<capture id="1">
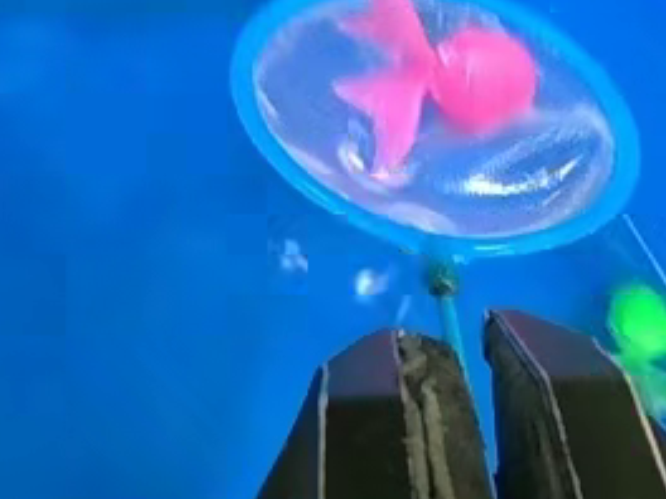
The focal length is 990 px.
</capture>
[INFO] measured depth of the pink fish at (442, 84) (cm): 19
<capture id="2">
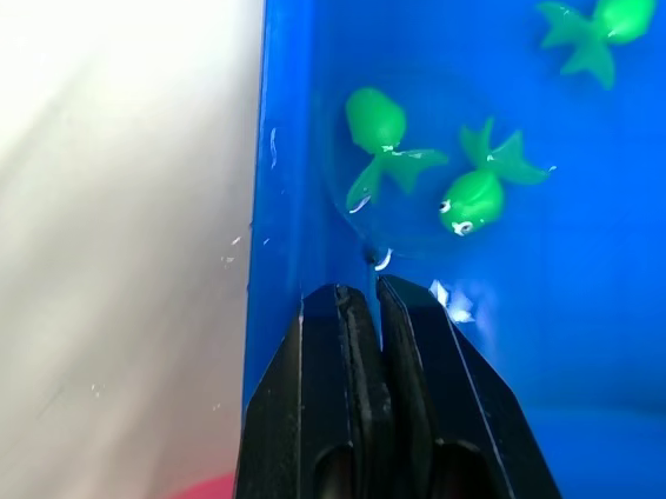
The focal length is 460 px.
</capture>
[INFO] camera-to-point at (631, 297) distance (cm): 16
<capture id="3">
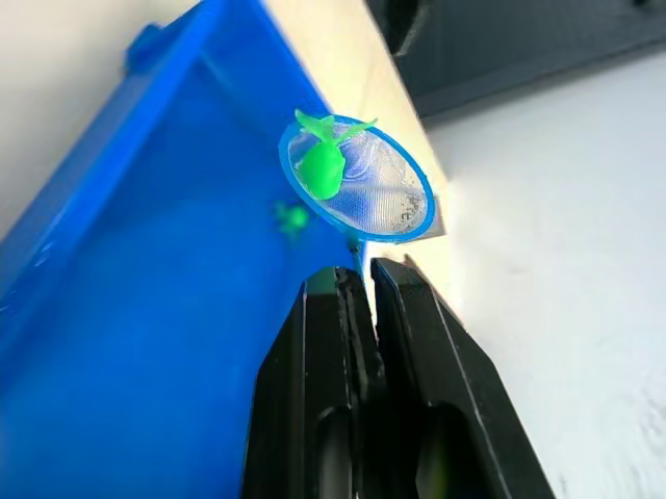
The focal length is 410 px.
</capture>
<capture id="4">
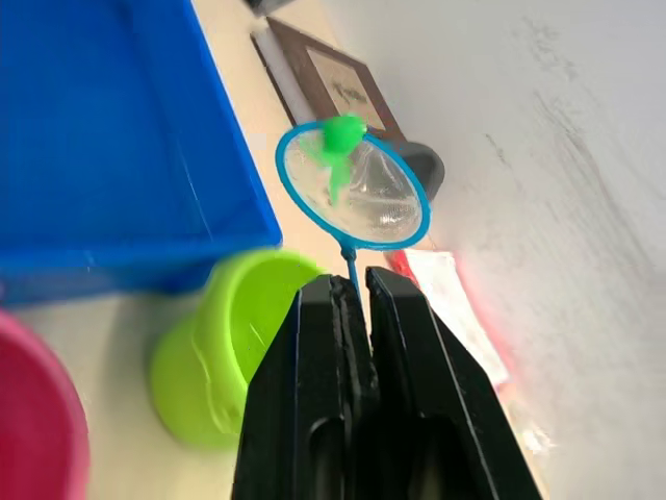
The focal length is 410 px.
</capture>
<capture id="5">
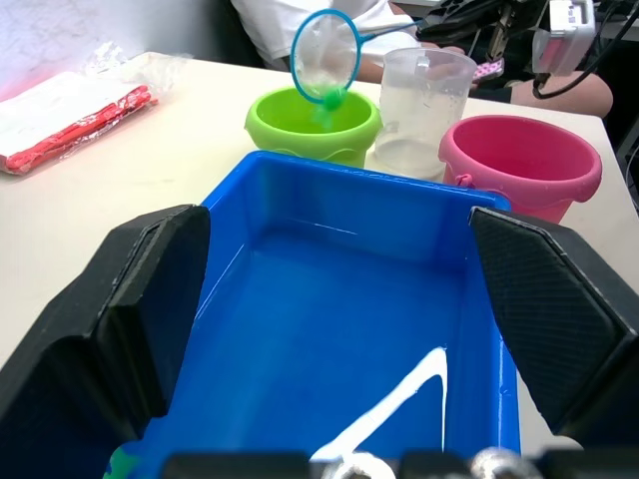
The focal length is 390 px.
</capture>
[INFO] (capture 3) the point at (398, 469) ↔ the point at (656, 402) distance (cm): 68
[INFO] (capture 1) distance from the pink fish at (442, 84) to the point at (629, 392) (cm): 12
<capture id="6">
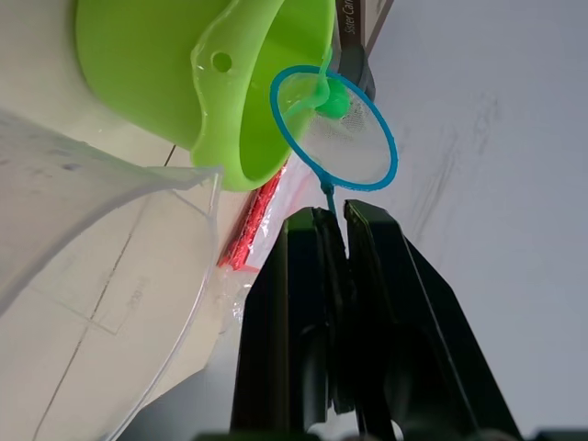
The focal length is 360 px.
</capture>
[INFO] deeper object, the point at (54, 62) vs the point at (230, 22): point at (54, 62)
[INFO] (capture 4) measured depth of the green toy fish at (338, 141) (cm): 19
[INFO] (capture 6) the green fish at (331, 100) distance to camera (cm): 18
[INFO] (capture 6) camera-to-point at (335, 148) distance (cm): 18
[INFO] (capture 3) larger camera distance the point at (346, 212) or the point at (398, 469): point at (346, 212)
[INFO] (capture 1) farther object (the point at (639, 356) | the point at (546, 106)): point at (639, 356)
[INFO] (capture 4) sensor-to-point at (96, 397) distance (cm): 21
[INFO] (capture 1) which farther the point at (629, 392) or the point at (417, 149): point at (417, 149)
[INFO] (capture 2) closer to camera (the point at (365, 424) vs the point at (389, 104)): point at (365, 424)
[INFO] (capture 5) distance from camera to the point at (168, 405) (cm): 7
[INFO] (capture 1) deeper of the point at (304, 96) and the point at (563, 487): point at (304, 96)
